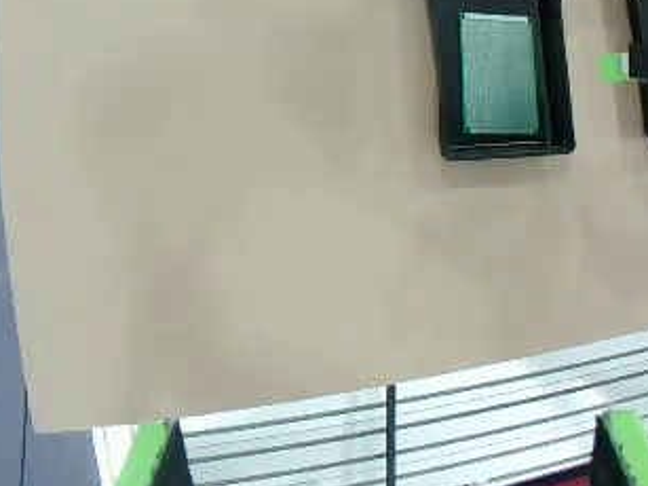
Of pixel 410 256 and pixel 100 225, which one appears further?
pixel 410 256

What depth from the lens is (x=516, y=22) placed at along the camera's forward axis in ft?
2.346

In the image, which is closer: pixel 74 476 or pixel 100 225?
pixel 100 225

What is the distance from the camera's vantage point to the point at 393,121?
694 millimetres

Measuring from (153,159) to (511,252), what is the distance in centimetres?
34.9

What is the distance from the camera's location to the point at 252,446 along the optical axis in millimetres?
803

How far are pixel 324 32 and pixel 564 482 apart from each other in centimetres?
60.4

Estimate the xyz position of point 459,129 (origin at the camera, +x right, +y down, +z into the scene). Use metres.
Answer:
(0.127, -0.107, 0.706)

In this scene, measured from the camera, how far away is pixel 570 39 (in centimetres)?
73.1

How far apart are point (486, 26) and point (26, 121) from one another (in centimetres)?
44.2

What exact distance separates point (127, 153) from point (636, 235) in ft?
1.688

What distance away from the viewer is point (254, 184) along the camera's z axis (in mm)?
671

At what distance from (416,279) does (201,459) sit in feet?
1.011

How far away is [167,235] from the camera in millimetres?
656

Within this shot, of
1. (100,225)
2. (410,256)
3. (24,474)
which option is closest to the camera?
(100,225)

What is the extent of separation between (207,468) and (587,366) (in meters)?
0.465

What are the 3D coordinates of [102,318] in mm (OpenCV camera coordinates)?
(-195, 67, 647)

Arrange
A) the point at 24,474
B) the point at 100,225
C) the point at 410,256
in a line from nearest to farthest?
1. the point at 100,225
2. the point at 410,256
3. the point at 24,474

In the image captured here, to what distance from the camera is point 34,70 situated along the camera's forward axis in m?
0.628

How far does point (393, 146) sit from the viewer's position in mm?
695

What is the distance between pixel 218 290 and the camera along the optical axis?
2.187 feet

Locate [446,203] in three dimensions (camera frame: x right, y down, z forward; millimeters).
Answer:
(115, -36, 707)

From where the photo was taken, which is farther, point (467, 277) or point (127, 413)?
point (467, 277)
